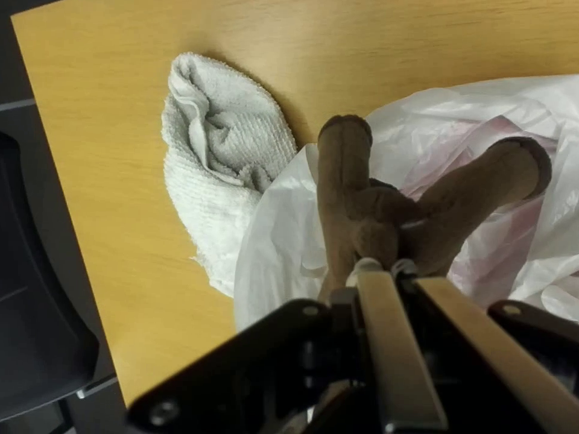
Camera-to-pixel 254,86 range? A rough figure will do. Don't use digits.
thirty-nine centimetres
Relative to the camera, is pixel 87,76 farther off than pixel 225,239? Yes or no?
yes
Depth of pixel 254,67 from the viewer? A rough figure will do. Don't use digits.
forty centimetres
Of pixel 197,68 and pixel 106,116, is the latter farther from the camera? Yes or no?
yes
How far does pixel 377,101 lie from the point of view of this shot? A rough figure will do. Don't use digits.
thirty-five centimetres
